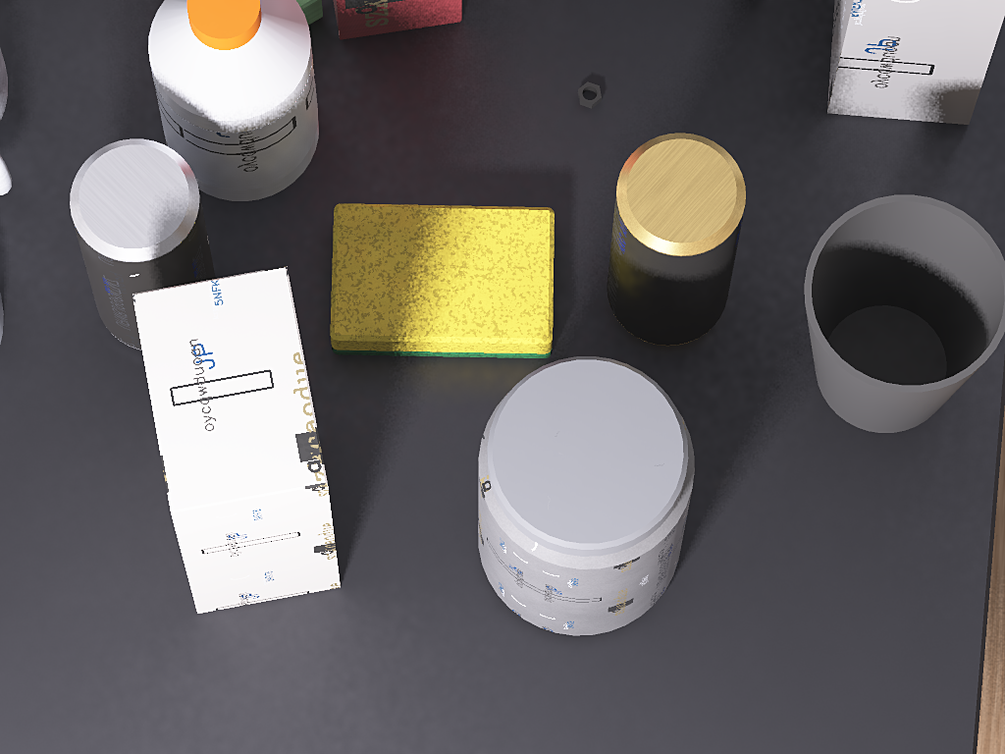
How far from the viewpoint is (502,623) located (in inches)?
71.70

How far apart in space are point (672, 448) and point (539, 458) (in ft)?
0.175

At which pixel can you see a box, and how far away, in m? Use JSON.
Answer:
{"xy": [238, 439], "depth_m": 1.666}

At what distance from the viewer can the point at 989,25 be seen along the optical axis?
177.1 centimetres

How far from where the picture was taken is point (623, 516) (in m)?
1.687

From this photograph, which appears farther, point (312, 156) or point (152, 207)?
point (312, 156)

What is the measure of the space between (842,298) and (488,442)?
213mm

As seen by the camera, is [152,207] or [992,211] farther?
[992,211]

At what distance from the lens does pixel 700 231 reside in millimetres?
1731

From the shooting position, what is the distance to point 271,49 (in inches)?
69.47

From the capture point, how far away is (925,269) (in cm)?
181.8

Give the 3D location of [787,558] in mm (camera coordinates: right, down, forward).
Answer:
(123, 78, 1830)

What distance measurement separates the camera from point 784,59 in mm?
1895

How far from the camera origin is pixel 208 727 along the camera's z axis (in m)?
1.807

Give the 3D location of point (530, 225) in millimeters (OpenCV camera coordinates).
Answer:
(12, -66, 1847)

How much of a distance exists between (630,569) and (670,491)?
46 millimetres

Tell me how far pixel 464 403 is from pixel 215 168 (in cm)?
14.9
